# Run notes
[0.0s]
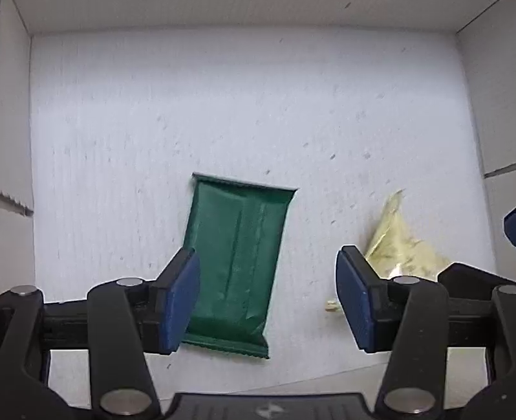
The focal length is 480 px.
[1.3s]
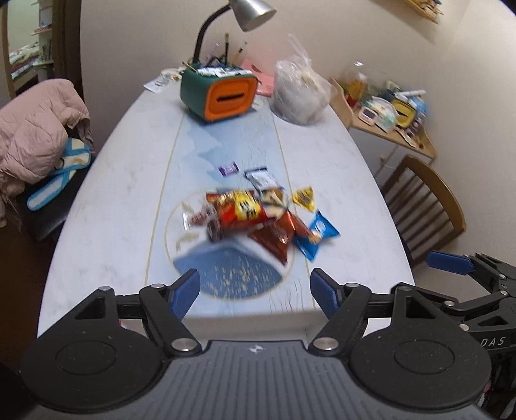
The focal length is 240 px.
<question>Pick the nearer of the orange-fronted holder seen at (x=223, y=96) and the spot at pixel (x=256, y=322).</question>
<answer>spot at pixel (x=256, y=322)</answer>
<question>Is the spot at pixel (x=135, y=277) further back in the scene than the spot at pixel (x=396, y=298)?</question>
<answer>yes</answer>
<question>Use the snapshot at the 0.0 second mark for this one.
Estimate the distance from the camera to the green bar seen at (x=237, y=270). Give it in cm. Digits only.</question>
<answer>24.1</answer>
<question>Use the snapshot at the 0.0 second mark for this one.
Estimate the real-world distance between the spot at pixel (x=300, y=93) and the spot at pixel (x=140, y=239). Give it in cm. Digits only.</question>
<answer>12.0</answer>
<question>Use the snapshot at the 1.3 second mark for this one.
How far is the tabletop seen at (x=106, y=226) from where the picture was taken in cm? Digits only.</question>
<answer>39.4</answer>
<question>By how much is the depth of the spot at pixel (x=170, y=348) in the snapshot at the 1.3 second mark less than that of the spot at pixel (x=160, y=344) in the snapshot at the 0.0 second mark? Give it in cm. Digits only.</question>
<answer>4.7</answer>
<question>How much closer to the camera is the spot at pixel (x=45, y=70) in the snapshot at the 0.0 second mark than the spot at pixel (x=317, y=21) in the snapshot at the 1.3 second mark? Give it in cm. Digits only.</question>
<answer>55.0</answer>
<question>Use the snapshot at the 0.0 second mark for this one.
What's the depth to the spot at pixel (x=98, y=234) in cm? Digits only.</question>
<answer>23.9</answer>
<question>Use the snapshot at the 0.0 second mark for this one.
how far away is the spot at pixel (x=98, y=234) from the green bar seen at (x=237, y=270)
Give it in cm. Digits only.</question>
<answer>7.3</answer>
